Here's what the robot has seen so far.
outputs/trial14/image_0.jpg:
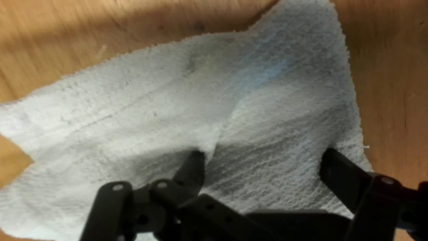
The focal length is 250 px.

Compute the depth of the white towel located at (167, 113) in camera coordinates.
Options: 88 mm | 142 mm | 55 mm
142 mm
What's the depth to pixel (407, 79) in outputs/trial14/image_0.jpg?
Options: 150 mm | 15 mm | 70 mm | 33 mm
150 mm
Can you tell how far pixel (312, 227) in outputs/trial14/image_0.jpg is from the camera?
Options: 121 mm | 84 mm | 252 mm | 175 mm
84 mm
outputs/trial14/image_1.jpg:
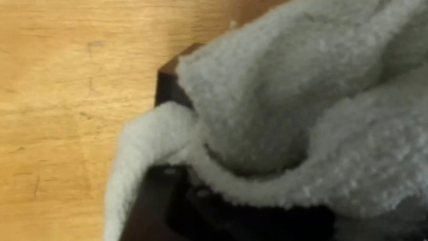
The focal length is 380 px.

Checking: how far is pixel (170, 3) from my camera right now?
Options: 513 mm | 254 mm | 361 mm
254 mm
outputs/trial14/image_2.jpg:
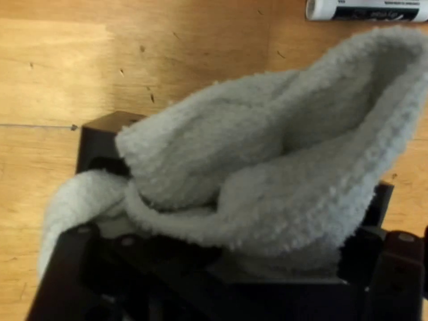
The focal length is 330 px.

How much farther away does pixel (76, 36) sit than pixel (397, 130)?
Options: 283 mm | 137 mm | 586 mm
137 mm
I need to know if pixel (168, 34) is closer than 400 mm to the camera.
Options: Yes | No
Yes
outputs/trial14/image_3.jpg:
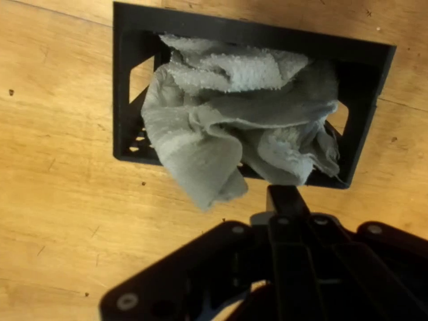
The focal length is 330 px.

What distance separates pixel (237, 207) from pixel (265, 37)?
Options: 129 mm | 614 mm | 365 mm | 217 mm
217 mm
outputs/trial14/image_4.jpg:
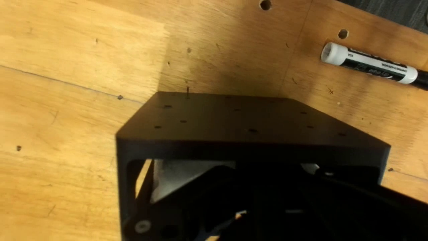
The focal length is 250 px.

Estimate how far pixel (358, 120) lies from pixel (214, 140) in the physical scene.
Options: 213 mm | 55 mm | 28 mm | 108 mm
213 mm
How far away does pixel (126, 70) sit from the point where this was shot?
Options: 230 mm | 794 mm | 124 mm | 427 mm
230 mm
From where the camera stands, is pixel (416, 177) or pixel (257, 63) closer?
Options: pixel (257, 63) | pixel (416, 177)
pixel (257, 63)
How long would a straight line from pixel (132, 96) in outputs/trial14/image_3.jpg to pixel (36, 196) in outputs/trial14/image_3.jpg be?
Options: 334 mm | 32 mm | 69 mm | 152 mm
152 mm
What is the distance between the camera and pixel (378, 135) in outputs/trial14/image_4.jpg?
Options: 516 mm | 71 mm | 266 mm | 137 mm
266 mm
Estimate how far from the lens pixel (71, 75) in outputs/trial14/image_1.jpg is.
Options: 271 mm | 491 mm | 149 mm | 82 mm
271 mm
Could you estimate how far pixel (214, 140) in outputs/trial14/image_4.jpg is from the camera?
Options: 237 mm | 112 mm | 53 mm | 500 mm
112 mm
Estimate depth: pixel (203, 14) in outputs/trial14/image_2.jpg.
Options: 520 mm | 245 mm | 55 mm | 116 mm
245 mm
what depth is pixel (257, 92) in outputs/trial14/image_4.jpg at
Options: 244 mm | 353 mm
244 mm
